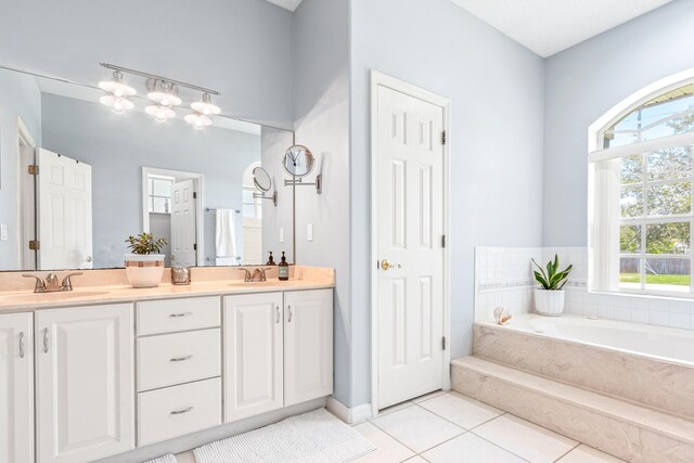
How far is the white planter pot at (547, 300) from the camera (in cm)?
310.9
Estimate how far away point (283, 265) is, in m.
2.496
